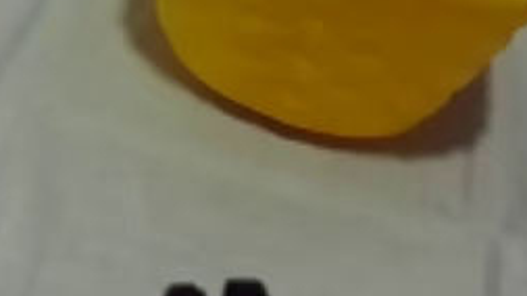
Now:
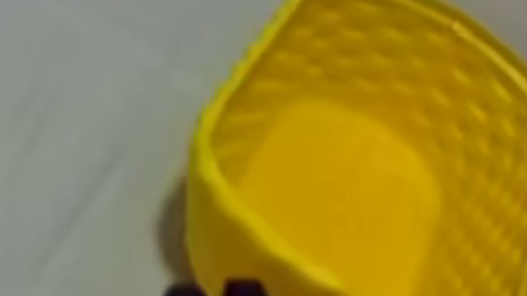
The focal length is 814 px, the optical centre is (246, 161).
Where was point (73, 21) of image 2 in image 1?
out of view
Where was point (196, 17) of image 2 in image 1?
out of view
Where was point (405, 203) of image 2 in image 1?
out of view
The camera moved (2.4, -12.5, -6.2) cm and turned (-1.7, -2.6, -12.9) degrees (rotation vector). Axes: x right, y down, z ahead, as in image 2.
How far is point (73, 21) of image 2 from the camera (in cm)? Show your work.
Same point in image 1: out of view, so can't triangulate
Depth by eye ≈ 50.8 cm
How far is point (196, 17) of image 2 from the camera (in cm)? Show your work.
Same point in image 1: out of view, so can't triangulate
Depth by eye ≈ 54.5 cm
